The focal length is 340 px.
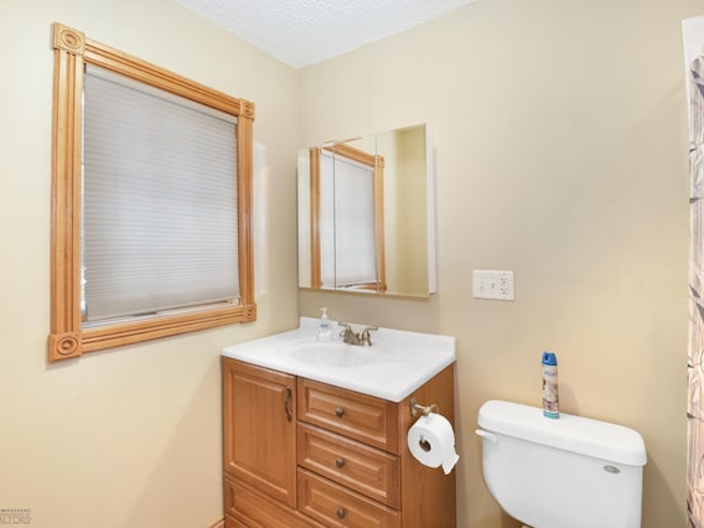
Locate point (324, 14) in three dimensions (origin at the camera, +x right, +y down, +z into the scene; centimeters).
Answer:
(-13, -113, 157)

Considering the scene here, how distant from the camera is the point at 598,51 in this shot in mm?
1238

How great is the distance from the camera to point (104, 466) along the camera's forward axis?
1.27 meters

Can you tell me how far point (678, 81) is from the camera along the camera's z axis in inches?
44.0

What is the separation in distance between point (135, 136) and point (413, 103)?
121 centimetres

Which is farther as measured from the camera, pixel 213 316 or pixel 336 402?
pixel 213 316

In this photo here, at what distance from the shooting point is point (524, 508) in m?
1.20

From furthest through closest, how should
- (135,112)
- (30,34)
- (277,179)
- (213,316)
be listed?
(277,179)
(213,316)
(135,112)
(30,34)

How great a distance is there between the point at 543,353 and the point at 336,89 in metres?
1.65

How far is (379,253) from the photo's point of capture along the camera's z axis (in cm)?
171

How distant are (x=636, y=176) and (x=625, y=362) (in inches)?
25.7

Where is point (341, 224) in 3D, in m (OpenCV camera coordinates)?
(-0.06, -0.21, 1.82)

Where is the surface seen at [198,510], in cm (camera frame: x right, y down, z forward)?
(-69, 111, 156)

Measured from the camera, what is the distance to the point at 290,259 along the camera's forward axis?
79.2 inches

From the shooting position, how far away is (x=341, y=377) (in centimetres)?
125

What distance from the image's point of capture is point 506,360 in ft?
4.68

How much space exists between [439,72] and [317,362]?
149 cm

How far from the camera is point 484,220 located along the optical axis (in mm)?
1473

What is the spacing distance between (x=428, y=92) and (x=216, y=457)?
1.98 m

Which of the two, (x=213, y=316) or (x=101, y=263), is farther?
(x=213, y=316)

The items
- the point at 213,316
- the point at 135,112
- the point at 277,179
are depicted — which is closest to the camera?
the point at 135,112

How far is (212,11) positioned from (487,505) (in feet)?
8.09

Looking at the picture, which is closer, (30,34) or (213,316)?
(30,34)
